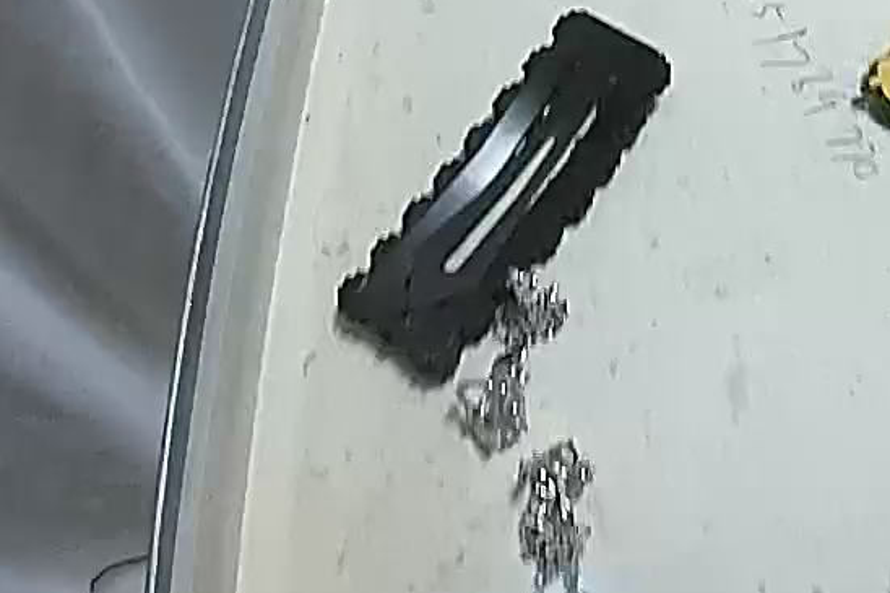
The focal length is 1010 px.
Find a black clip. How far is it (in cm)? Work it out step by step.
Location: (502, 199)
Edges: (381, 352), (636, 38)
Size in the image = sqrt((636 - 381)^2 + (352 - 38)^2) = 405 px
Physical size: about 8.2 cm
Depth = focal length * physical size / size in the image = 1010 * 8.2 / 405 = 20.4 cm
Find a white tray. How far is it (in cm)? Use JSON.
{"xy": [218, 255], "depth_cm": 17.0}
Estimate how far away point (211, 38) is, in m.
0.502
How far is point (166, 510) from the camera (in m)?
0.151
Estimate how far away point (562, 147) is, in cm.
19.9
